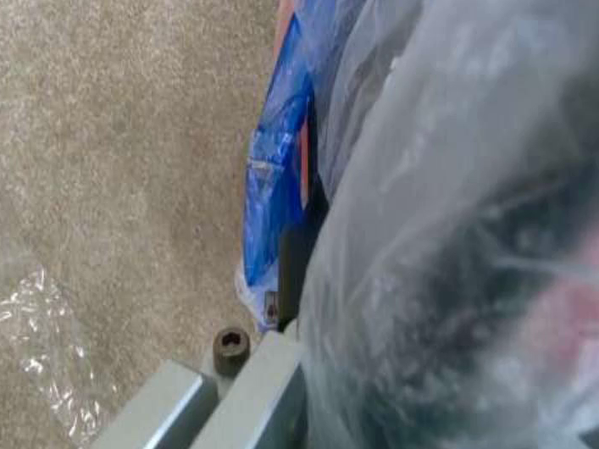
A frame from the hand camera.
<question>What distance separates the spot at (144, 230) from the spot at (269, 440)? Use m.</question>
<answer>Roughly 0.245 m.</answer>
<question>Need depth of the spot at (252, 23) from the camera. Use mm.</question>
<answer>Roughly 307 mm.</answer>
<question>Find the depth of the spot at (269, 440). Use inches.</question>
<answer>Roughly 2.8 in.</answer>
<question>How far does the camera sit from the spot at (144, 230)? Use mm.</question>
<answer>Roughly 292 mm.</answer>
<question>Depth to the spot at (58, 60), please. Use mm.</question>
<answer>Roughly 275 mm.</answer>
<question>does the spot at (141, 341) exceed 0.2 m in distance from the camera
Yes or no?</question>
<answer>Yes.</answer>
